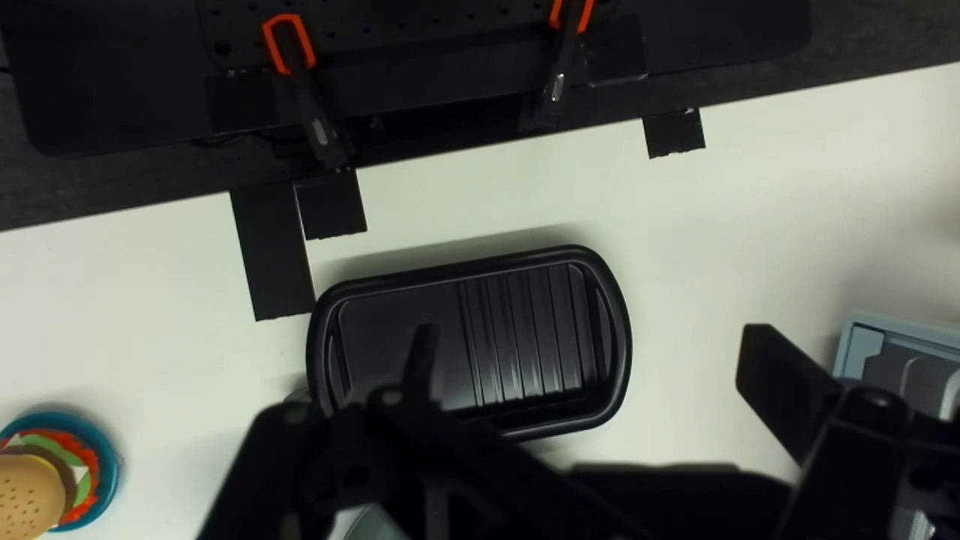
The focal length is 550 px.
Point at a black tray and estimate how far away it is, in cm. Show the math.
Position in the image: (528, 308)
Edges: (309, 380), (629, 329)
Apparent size = √((629 - 309)² + (380 - 329)²) = 324 px
Actual size ≈ 26.0 cm
Depth = focal length · actual size / apparent size = 550 · 26.0 / 324 = 44.1 cm
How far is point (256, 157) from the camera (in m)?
1.17
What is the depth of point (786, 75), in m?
1.21
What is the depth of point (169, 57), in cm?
42.0
